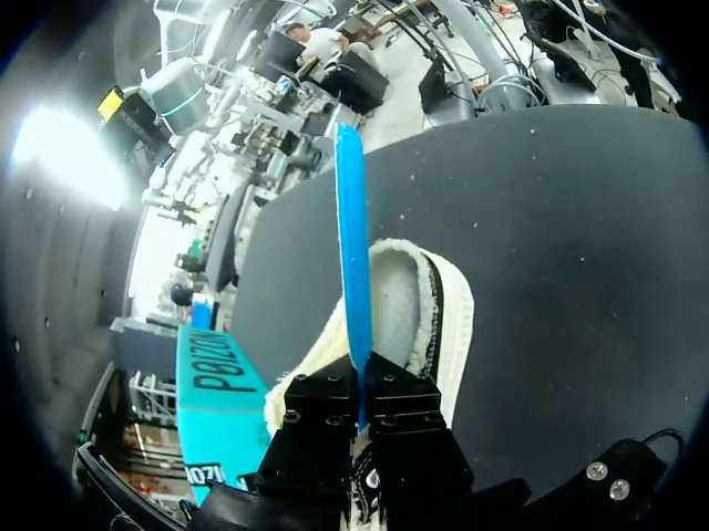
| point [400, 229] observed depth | 21.0 cm |
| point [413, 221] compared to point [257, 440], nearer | point [413, 221] |
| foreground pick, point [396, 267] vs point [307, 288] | point [396, 267] |
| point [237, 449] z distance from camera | 22.5 cm |
